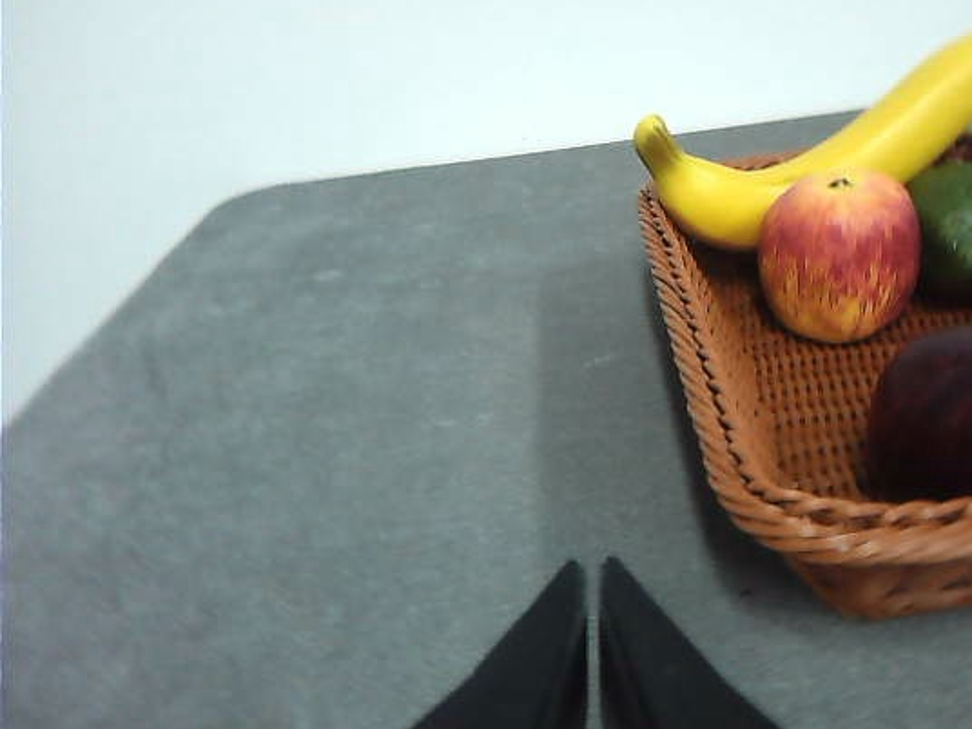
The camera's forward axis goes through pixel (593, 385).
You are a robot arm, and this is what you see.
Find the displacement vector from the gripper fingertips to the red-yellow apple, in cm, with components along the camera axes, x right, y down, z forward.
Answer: (10.0, -8.4, 21.8)
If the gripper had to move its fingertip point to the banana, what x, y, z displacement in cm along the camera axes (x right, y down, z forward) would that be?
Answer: (12.6, -15.2, 28.3)
